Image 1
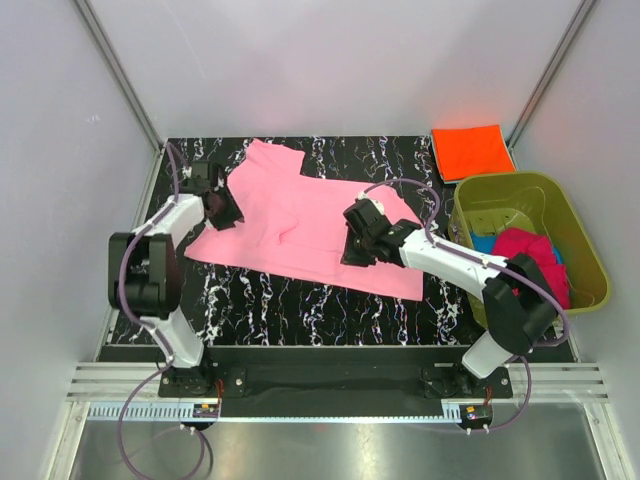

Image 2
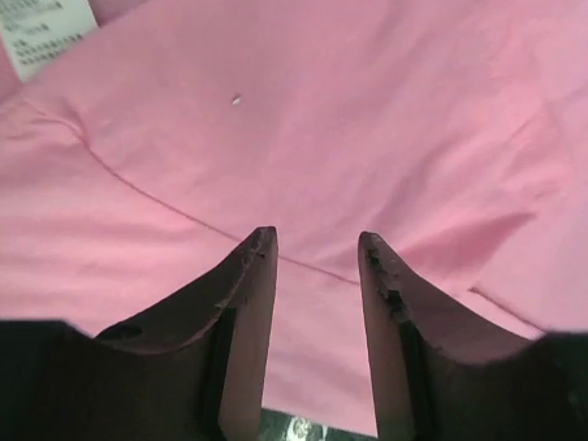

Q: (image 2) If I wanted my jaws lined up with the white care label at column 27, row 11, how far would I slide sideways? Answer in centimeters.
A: left: 9.6
